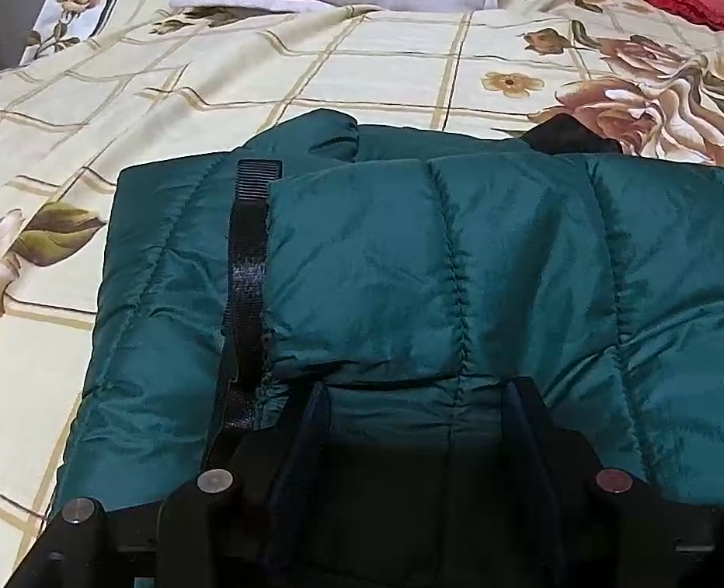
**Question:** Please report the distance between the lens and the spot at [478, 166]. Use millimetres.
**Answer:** 118 mm

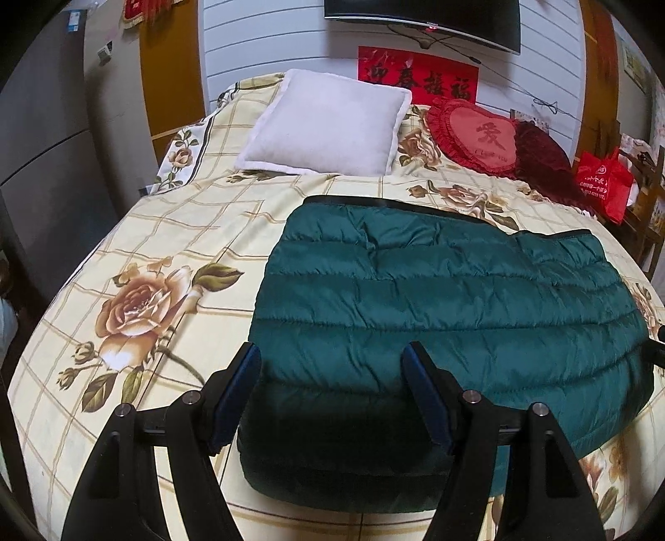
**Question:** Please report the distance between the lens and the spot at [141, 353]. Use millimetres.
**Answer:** 218 mm

